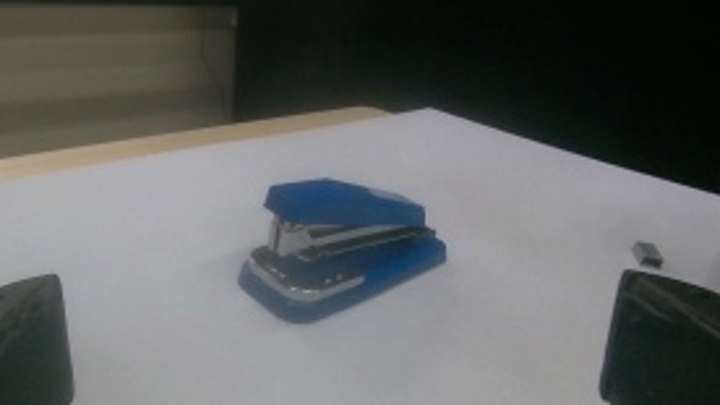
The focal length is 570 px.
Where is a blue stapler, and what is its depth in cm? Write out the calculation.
Pixel: (353, 241)
Endpoints: (343, 184), (343, 307)
Span in pixels = 307 - 184 = 123 px
Physical span ≈ 6.6 cm
Distance = focal length * physical span / span in pixels = 570 * 6.6 / 123 = 30.6 cm
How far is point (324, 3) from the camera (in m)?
1.144
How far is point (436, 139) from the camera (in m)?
0.609
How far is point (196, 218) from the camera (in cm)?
38.6
